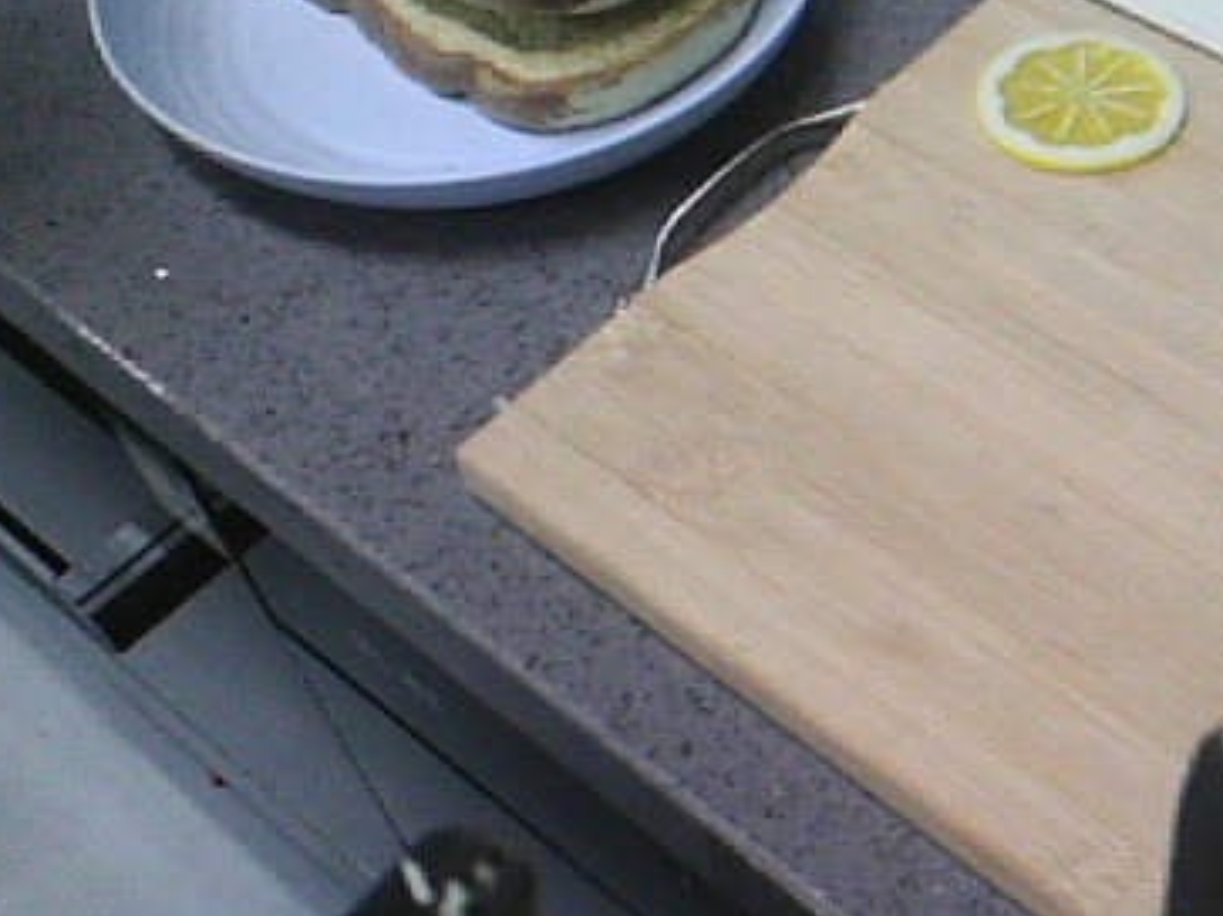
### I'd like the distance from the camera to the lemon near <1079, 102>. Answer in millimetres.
Maybe 467 mm.

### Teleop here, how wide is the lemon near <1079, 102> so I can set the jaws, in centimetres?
Around 5.8 cm, I'd say.

